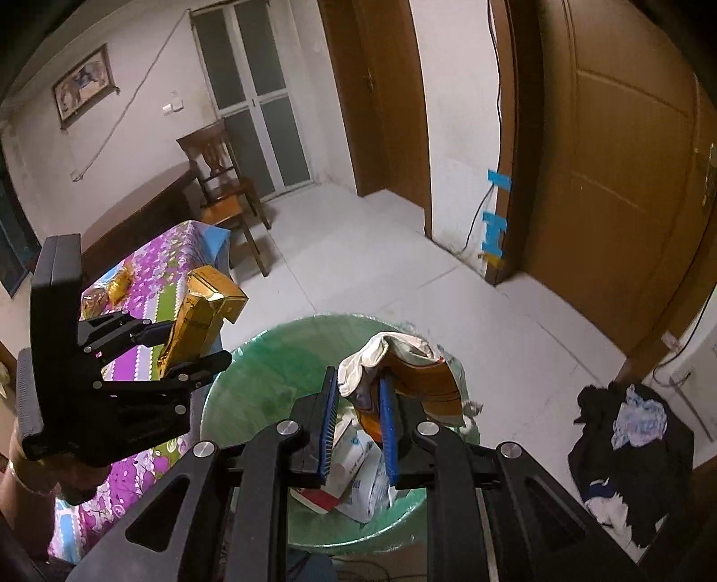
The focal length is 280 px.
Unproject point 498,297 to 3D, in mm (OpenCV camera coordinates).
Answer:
(686, -26, 1215)

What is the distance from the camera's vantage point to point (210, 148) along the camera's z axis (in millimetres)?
1768

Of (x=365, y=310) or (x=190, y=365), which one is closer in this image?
(x=190, y=365)

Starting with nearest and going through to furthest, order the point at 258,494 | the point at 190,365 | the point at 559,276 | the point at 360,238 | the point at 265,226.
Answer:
1. the point at 258,494
2. the point at 190,365
3. the point at 559,276
4. the point at 360,238
5. the point at 265,226

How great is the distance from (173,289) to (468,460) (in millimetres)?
498

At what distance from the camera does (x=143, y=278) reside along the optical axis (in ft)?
1.52

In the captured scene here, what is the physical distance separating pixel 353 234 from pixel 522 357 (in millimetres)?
1276

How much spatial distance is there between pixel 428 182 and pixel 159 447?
152.4cm

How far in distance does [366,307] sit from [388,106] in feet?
4.64

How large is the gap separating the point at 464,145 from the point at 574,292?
861mm

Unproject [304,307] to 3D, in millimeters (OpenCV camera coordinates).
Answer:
(-276, 21, 1408)

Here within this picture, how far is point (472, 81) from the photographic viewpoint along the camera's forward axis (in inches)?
28.76

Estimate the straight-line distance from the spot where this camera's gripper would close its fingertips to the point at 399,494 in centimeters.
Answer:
20.8

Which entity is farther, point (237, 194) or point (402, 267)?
point (237, 194)

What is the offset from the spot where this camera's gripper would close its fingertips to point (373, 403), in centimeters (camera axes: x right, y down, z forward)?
(0.5, 0.5, -1.9)

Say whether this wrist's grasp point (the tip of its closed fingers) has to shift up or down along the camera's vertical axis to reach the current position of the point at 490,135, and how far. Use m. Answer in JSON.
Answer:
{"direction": "up", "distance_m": 0.695}

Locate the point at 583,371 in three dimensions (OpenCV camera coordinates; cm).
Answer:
(96.5, 29.4, 85.4)

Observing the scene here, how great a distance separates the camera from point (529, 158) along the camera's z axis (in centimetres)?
84.1

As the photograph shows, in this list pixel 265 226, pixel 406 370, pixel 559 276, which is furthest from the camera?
pixel 265 226

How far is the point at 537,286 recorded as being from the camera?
120.1cm

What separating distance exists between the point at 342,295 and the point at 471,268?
0.70 metres

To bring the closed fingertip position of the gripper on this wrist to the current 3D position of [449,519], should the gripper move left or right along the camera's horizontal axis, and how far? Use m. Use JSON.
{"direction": "right", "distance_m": 0.018}

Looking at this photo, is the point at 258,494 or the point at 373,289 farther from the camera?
the point at 373,289

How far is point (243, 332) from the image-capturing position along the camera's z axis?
1361mm

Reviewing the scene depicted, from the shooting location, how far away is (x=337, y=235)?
182.5 centimetres

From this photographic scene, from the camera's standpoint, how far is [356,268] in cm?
154.3

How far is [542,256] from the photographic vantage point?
1119 millimetres
